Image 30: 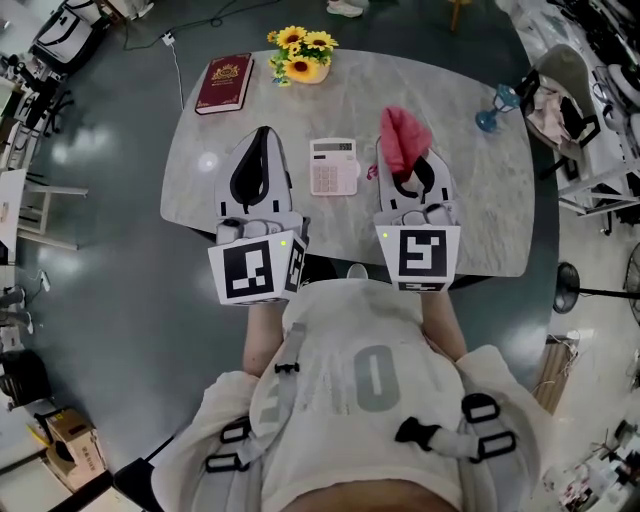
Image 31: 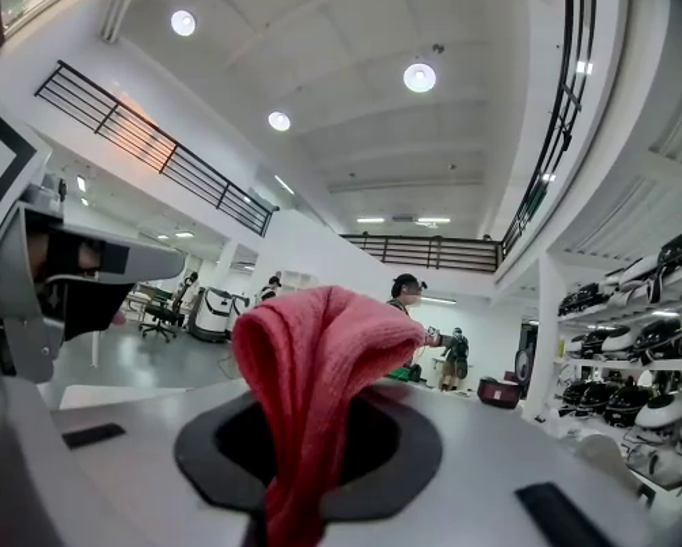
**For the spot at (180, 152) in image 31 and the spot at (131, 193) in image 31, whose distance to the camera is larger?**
The spot at (180, 152) in image 31.

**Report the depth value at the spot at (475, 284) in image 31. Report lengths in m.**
4.37 metres.

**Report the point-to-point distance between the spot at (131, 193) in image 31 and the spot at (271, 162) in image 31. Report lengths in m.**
3.47 metres.

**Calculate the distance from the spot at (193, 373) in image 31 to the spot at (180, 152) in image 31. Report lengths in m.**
4.13 metres.

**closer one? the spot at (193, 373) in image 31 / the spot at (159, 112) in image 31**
The spot at (193, 373) in image 31.

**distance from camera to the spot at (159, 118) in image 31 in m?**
2.43 metres.

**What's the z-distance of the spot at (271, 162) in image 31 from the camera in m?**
4.88 metres.

